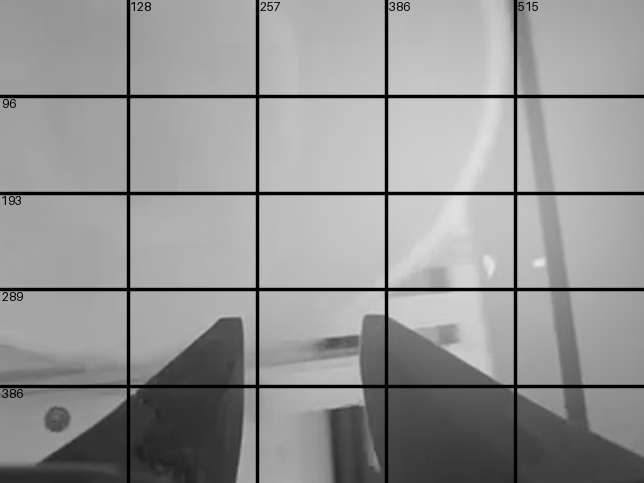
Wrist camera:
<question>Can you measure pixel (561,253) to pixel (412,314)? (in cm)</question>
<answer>158.7</answer>
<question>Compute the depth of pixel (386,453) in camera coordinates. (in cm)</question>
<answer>9.4</answer>
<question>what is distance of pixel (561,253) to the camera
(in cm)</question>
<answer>175.1</answer>
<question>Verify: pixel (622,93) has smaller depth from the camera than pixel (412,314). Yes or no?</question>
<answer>no</answer>
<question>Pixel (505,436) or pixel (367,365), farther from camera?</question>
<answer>pixel (367,365)</answer>
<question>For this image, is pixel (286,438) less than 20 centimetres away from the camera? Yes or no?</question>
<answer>no</answer>
